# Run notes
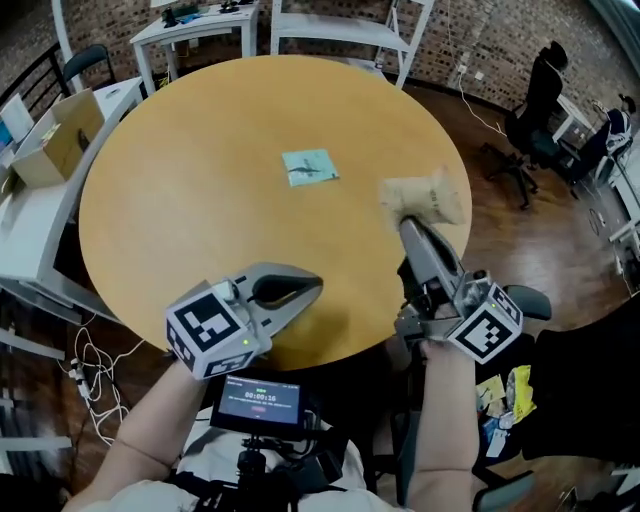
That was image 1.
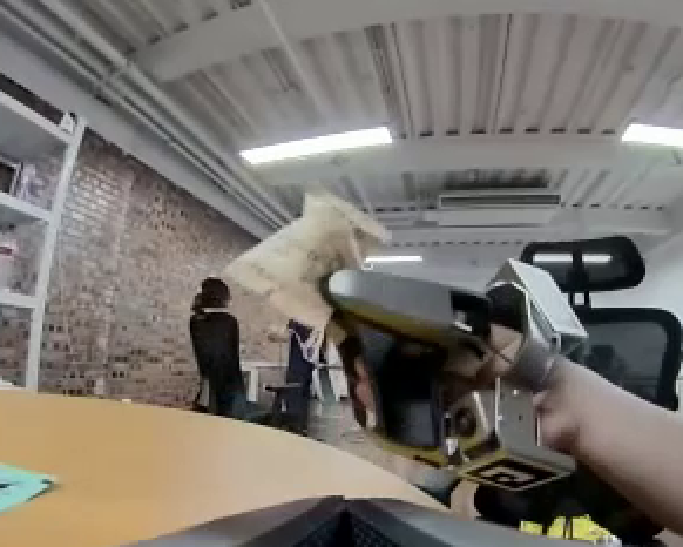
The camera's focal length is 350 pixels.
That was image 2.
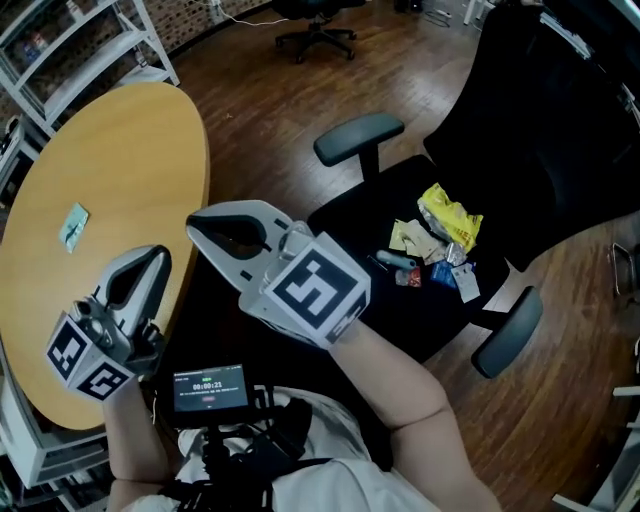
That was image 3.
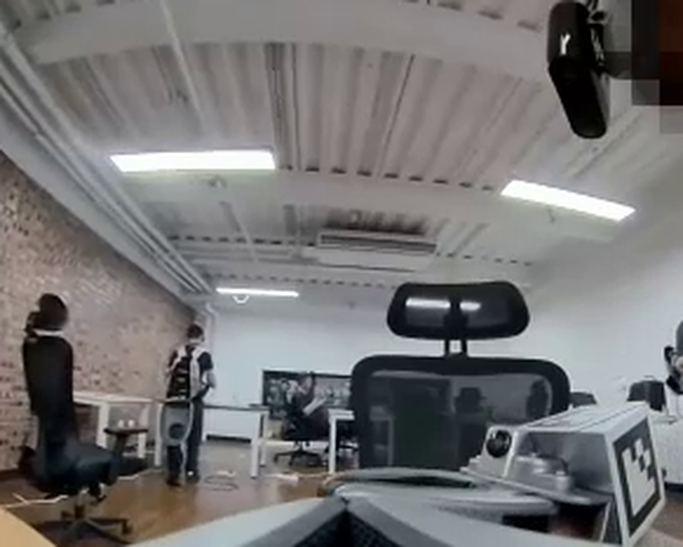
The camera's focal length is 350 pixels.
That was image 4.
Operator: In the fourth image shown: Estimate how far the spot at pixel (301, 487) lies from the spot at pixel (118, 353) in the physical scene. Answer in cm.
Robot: Around 247.4cm
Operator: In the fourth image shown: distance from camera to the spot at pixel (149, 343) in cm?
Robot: Around 418.8cm
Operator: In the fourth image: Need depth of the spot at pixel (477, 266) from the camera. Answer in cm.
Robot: Around 497.1cm
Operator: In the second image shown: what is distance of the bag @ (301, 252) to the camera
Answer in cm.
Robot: Around 19.3cm
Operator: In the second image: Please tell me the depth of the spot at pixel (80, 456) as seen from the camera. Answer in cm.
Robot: Around 28.0cm
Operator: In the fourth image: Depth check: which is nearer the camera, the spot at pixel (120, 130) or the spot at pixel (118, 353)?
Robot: The spot at pixel (120, 130)
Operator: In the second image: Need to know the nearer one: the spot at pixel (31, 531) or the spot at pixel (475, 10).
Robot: The spot at pixel (31, 531)
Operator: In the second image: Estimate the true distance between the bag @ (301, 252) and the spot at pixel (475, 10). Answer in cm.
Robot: Around 214.4cm
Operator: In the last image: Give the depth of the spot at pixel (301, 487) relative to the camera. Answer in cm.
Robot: Around 297.4cm
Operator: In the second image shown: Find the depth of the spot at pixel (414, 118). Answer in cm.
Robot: Around 309.0cm
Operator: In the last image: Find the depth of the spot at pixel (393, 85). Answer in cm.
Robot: Around 238.5cm
